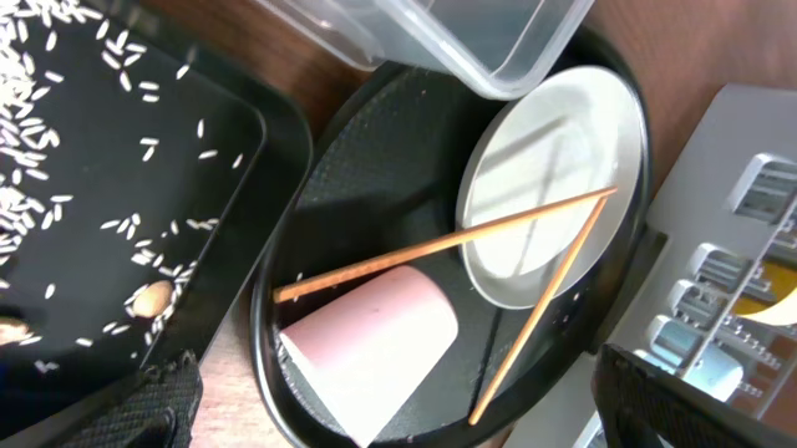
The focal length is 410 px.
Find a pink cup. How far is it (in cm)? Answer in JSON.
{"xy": [366, 346], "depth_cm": 20.5}
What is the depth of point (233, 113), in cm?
18.7
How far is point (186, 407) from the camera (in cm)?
8.9
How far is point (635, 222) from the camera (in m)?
0.384
